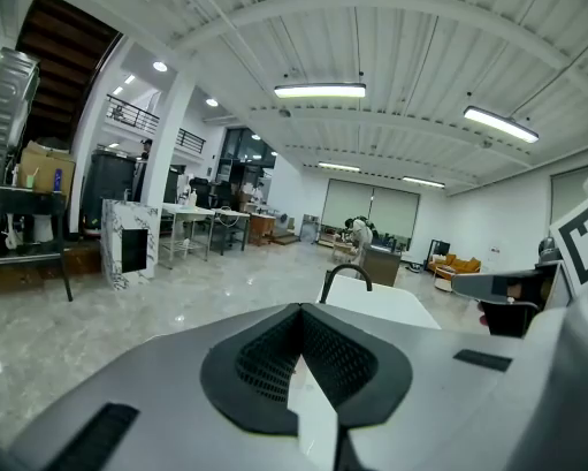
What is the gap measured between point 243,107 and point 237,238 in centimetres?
273.6

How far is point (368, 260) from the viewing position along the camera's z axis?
2206 millimetres

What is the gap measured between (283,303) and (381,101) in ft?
10.10

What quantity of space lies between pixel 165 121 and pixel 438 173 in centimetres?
569.4

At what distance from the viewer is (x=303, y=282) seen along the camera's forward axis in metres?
2.63

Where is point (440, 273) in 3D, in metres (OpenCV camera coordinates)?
(3.655, 1.021, 3.571)

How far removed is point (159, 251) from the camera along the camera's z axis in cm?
234.1

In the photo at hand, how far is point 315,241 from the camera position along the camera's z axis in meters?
5.41

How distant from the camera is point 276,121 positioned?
3.21 m

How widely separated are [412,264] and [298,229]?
3666 millimetres

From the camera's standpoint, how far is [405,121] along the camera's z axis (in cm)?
212.4

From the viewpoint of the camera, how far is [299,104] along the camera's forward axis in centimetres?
256.0

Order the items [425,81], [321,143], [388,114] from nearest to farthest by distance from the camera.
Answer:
[425,81], [388,114], [321,143]

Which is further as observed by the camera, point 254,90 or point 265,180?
point 265,180

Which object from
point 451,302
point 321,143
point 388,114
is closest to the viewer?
point 388,114

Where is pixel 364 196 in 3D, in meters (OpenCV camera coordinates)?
(2.093, -1.154, 4.870)

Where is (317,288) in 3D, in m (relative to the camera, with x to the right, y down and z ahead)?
(0.337, 0.789, 2.529)

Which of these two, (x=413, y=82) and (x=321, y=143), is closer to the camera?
(x=413, y=82)

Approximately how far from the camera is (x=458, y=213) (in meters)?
3.87

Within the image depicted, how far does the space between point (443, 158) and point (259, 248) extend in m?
4.82

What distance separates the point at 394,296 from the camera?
1.20 metres

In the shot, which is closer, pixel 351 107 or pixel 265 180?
pixel 351 107

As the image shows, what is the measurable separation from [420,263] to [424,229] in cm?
101.5
